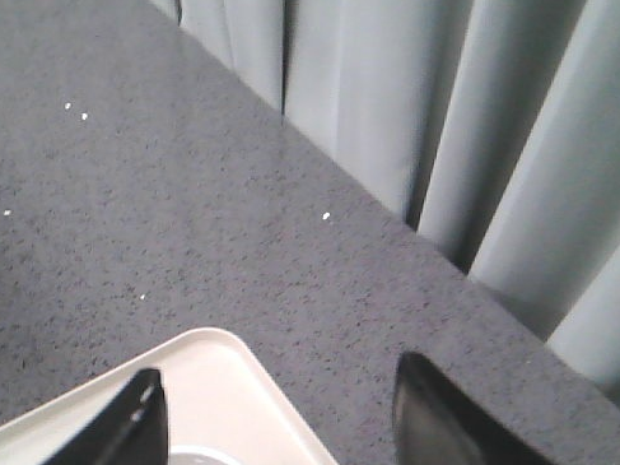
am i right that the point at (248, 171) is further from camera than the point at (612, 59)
Yes
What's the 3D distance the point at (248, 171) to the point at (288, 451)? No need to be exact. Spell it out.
Twenty-nine centimetres
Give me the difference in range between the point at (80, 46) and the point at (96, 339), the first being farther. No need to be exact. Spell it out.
Twenty-seven centimetres
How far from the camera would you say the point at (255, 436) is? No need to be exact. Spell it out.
Forty-two centimetres
